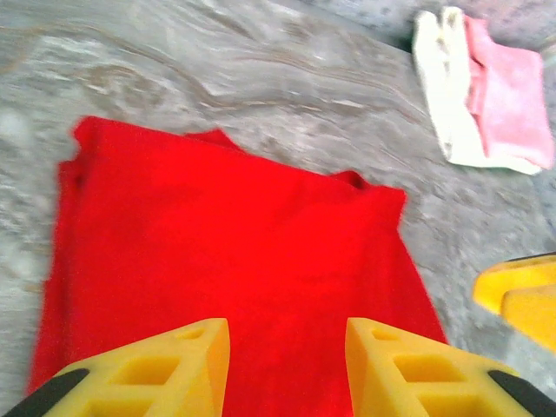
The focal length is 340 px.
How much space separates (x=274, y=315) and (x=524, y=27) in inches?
25.73

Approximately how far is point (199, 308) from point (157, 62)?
18.1 centimetres

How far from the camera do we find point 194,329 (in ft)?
0.269

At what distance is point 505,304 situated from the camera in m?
0.171

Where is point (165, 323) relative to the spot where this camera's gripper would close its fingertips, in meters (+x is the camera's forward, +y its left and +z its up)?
(0.088, 0.063, -0.026)

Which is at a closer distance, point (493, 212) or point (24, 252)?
point (24, 252)

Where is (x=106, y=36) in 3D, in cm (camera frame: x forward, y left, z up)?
(23.5, 12.3, 12.1)

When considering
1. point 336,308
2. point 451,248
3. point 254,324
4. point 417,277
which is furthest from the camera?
point 451,248

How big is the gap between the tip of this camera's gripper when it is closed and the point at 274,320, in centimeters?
13.4

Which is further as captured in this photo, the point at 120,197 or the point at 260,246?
the point at 260,246

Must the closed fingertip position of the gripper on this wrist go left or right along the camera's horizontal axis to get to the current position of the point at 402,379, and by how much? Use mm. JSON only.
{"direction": "right", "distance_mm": 20}

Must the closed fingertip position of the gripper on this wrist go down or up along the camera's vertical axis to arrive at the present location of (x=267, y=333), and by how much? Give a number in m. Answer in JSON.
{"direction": "down", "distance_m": 0.043}

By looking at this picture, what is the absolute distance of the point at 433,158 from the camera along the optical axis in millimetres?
437

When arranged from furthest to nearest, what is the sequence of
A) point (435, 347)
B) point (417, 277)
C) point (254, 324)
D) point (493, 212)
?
1. point (493, 212)
2. point (417, 277)
3. point (254, 324)
4. point (435, 347)

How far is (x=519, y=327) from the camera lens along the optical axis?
0.164 meters

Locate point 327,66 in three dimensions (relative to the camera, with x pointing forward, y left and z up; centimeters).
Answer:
(36.9, -4.9, 15.5)

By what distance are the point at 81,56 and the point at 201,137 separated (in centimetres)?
9.1

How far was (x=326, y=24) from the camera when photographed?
0.392 meters

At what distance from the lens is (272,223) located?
244mm

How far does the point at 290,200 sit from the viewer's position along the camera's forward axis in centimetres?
26.3

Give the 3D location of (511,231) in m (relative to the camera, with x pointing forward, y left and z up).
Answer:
(0.503, -0.342, -0.033)

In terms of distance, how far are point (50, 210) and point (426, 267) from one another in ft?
1.104

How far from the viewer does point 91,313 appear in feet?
0.534

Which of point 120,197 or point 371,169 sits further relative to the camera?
point 371,169

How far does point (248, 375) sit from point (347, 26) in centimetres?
41.1

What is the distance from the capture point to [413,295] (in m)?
0.306

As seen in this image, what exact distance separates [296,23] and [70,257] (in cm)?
31.5
